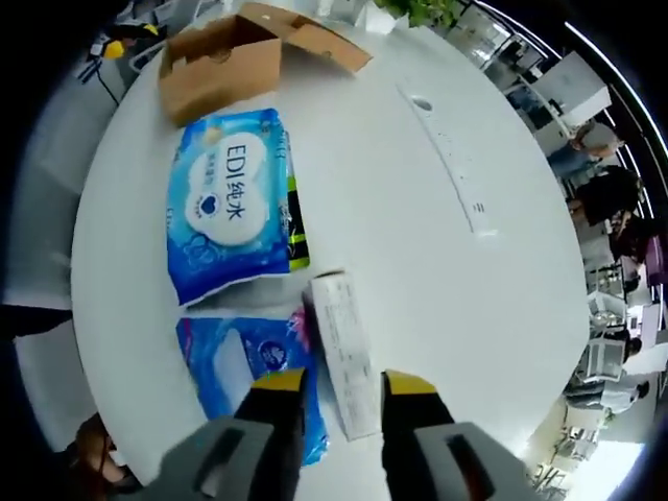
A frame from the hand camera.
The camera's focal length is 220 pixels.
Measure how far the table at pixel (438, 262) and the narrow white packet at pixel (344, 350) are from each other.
6.1 in
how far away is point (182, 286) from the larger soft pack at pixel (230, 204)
3.0 in
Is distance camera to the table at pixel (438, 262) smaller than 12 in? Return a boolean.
True
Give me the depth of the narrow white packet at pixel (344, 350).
5.1 in
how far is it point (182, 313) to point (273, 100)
11.0 in
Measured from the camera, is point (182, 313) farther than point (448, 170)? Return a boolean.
False
